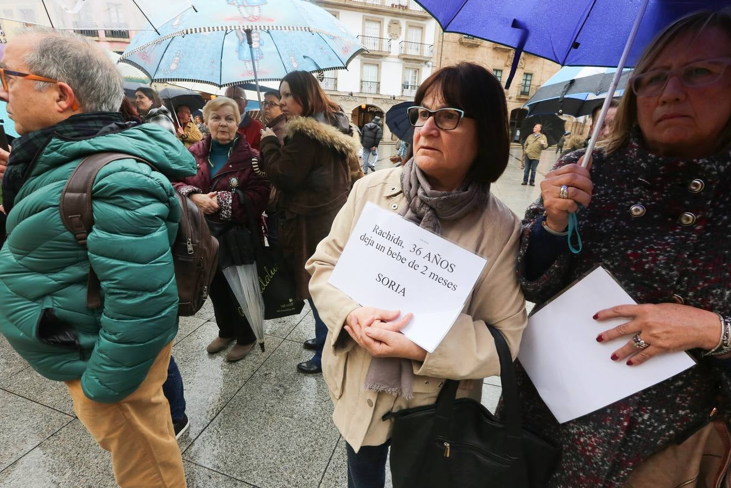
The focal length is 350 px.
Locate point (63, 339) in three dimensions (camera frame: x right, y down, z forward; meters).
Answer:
(-1.12, 0.36, 1.29)

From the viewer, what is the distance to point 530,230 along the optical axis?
41.7 inches

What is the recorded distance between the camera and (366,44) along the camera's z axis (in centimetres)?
2963

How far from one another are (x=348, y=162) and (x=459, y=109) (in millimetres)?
1563

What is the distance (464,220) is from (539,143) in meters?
11.3

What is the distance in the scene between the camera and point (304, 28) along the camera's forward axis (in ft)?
7.61

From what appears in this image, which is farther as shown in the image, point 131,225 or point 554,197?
point 131,225

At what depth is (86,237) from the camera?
1.23 m

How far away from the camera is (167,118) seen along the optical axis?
3.61 meters

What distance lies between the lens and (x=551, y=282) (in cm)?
105

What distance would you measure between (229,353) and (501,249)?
256 centimetres

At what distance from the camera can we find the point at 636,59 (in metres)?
1.03

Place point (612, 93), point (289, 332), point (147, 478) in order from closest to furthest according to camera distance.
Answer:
1. point (612, 93)
2. point (147, 478)
3. point (289, 332)

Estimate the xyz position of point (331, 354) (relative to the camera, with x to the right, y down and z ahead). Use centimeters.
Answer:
(-13, 43, 136)

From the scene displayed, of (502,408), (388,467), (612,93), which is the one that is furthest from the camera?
(388,467)

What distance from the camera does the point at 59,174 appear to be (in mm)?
1255

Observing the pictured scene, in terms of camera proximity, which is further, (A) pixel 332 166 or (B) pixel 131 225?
(A) pixel 332 166

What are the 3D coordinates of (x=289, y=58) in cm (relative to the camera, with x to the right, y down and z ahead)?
(-69, -167, 315)

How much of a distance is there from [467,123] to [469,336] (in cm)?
66

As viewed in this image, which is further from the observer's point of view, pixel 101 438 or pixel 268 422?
pixel 268 422

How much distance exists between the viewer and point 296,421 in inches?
91.2

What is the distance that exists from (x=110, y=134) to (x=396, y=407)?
1478mm

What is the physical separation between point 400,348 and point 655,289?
710 millimetres
